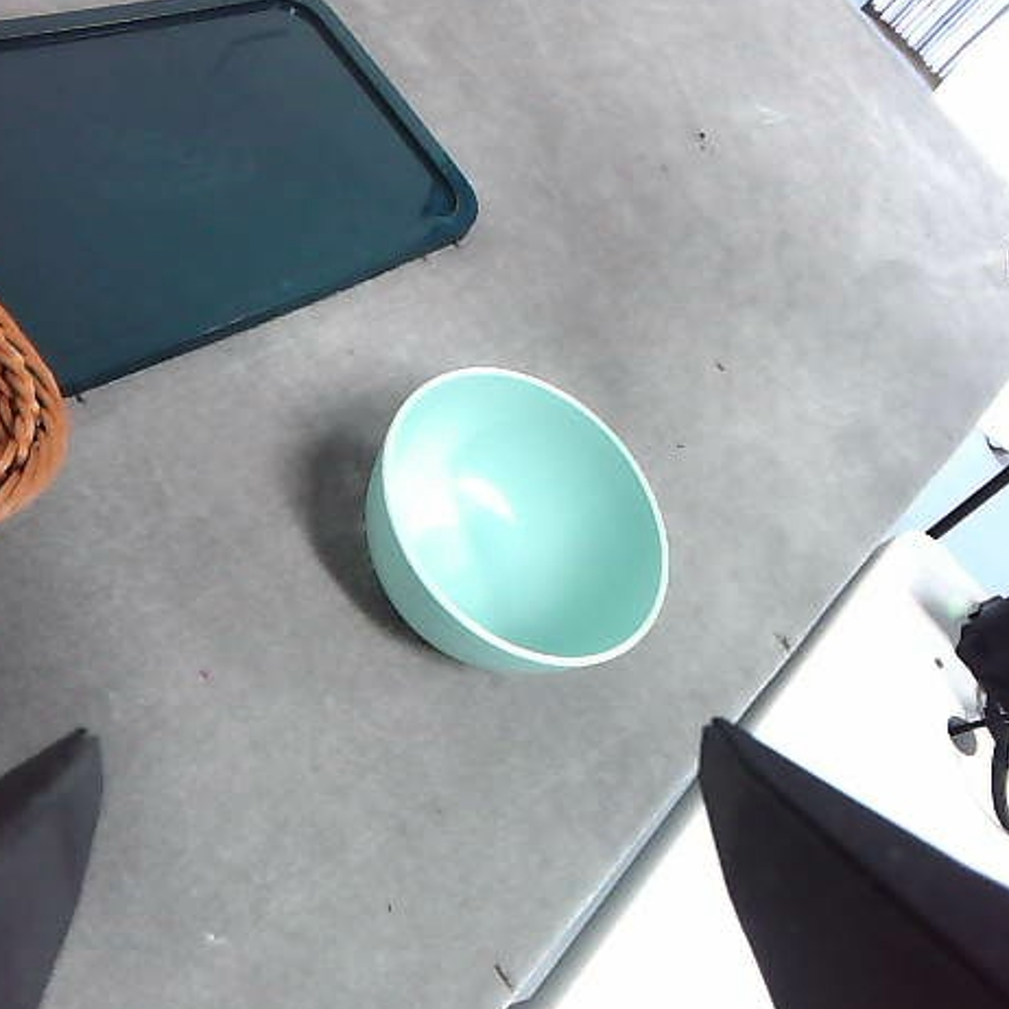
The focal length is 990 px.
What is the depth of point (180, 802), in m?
0.31
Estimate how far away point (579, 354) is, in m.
0.50
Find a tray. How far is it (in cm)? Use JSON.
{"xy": [129, 173], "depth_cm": 41.1}
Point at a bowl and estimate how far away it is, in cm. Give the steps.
Location: (520, 520)
Edges: (365, 519), (660, 519)
Apparent size = 660 - 365 = 295 px
Real size ≈ 11.7 cm
Depth = focal length × real size / apparent size = 990 × 11.7 / 295 = 39.3 cm
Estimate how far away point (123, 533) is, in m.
0.34
